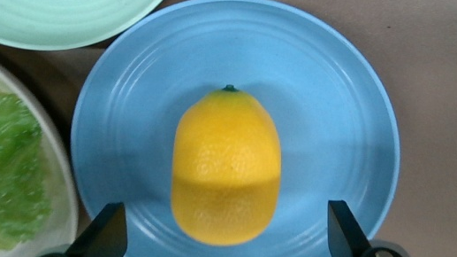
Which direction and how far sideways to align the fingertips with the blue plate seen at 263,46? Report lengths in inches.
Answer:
right by 0.8in
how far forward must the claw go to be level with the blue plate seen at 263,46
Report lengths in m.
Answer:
about 0.044m
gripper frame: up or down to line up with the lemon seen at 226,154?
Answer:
up
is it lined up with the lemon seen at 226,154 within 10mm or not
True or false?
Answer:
false
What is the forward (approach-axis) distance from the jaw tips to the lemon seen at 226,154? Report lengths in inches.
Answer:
about 0.3in
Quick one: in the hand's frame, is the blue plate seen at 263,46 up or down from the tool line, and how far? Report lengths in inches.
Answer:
up by 3.0in
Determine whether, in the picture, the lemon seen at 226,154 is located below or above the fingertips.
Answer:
above
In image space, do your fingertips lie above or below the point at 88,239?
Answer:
above
